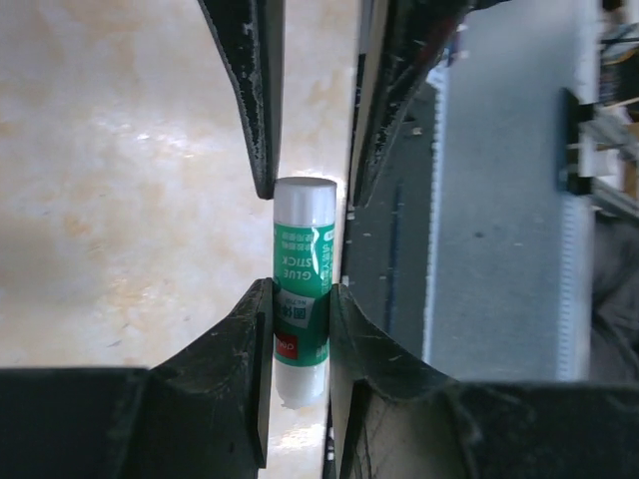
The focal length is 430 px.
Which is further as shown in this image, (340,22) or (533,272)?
(533,272)

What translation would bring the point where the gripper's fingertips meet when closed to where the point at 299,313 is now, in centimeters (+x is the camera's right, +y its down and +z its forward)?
(0.0, 0.4, -1.4)

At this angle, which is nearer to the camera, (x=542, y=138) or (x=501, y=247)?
(x=501, y=247)

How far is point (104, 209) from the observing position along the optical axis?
24.5 centimetres

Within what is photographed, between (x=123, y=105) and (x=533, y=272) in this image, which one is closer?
(x=123, y=105)

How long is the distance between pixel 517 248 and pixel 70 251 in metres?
0.53

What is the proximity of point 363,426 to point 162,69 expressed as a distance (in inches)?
10.53

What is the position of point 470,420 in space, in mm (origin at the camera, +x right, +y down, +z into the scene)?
(12, 15, 35)

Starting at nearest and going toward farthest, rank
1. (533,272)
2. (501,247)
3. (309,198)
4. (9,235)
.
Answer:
(309,198) < (9,235) < (501,247) < (533,272)

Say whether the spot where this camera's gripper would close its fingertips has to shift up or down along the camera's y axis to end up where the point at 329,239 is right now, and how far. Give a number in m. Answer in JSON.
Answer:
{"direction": "up", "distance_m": 0.019}

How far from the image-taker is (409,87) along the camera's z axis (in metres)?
0.10

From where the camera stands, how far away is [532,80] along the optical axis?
625 millimetres

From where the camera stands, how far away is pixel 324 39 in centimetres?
36.6

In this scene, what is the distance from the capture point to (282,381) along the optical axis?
5.75 inches

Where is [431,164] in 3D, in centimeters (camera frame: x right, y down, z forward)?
(11.7, -7.9, 45.8)

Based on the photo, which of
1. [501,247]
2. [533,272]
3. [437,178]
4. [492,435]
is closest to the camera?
[492,435]

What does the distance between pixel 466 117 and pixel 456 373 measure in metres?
0.29

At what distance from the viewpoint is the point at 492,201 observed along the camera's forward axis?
0.54 meters

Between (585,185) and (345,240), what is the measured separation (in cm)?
52.6

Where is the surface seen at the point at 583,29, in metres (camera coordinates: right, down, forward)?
(0.459, -0.366, 0.766)

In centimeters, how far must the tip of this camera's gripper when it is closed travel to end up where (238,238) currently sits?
16.6

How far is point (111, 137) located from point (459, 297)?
15.30 inches

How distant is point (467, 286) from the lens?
49.9cm

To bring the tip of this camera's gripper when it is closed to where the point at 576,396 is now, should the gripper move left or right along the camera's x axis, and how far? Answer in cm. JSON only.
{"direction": "right", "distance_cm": 2.6}

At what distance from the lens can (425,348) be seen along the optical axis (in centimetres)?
44.4

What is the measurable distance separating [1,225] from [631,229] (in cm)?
107.6

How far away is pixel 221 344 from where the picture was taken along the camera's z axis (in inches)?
3.52
